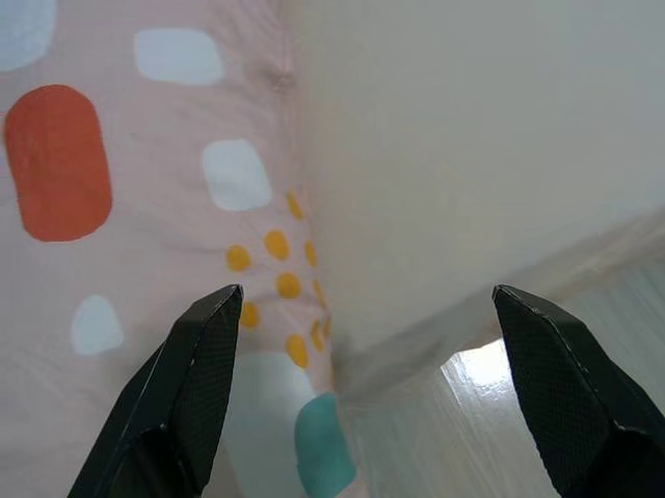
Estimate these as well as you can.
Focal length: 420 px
1. The spot at pixel (265,358) and the spot at pixel (620,230): how much farther off is the second one?
1: 18mm 2: 71mm 3: 36mm 4: 9mm
2
2. The spot at pixel (96,357) and the spot at pixel (510,163): how much farther off is the second one?
1: 107mm 2: 37mm 3: 182mm 4: 63mm
1
3. So how far away from us is the spot at pixel (520,231) in this picture?
1: 422mm 2: 171mm 3: 269mm
3
4. Give the 3D distance separating the spot at pixel (284,188) and the spot at pixel (620,230).
1: 102mm 2: 219mm
2
5. Report the depth value at the spot at pixel (474,167).
1: 449mm 2: 279mm 3: 725mm
2
6. Give me the depth of the spot at pixel (284,188).
1: 243mm 2: 123mm
1
7. Measure the straight-line distance from the spot at pixel (520,231) to the spot at pixel (474,167).
1: 35mm 2: 52mm 3: 113mm 4: 77mm
2
8. How far from the spot at pixel (265,358) is the spot at pixel (96,357)?
1: 12mm 2: 72mm 3: 40mm 4: 22mm
2
